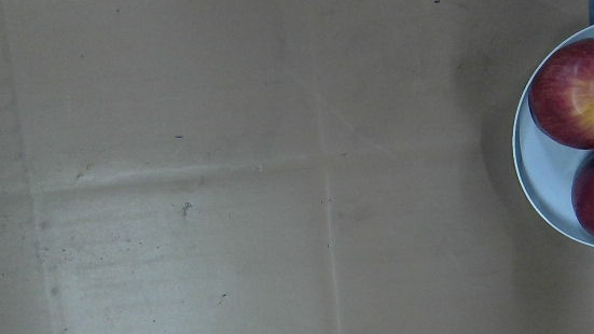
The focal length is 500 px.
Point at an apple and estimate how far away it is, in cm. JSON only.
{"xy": [588, 92], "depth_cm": 34.2}
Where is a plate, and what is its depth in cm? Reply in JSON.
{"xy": [547, 164], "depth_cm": 41.1}
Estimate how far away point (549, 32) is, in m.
0.405
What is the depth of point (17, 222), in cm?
43.1
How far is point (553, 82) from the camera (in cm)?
35.2
